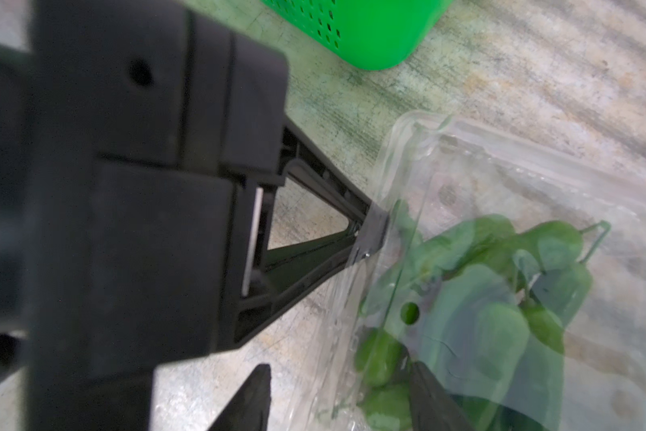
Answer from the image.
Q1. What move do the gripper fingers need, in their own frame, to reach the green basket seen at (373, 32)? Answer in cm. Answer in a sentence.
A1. The three-part move needed to put the fingertips on the green basket is 1.9 centimetres right, 11.5 centimetres up and 13.3 centimetres forward.

